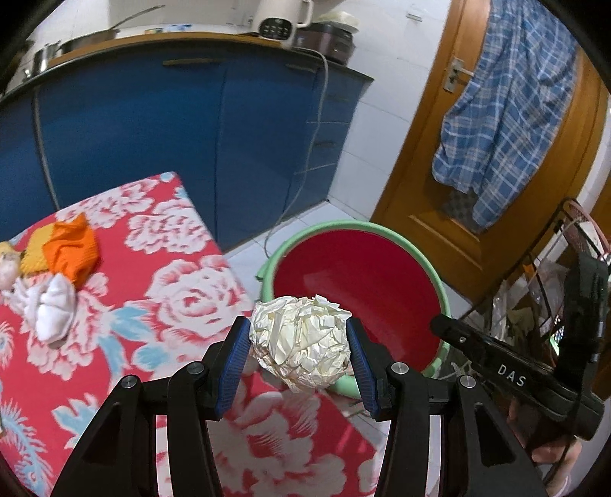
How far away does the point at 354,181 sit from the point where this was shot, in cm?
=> ~122.7 cm
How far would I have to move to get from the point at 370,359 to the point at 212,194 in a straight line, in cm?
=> ~72.3 cm
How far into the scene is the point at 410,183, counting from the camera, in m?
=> ~1.003 m
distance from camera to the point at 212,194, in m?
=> ~0.690 m
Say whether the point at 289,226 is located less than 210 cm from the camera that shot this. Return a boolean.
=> True
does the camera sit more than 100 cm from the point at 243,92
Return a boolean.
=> False
